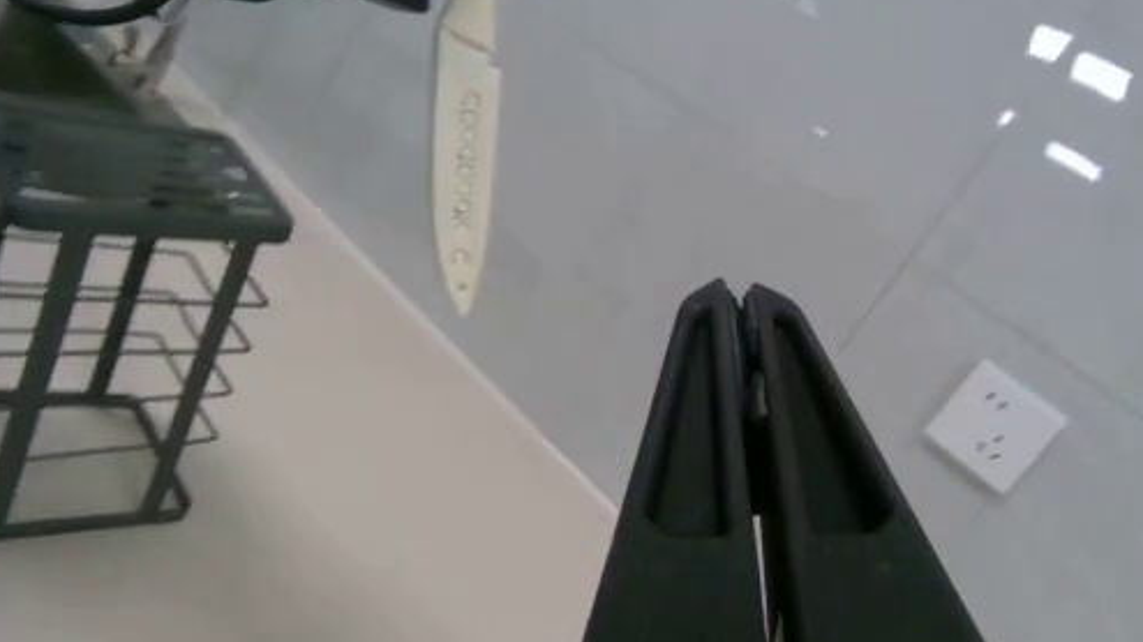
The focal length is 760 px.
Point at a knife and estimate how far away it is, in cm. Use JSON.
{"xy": [465, 121], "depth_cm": 29.7}
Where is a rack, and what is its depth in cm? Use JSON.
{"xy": [123, 155], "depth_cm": 36.6}
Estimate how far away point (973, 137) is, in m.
0.63
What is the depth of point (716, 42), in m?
0.75
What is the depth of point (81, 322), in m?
0.54
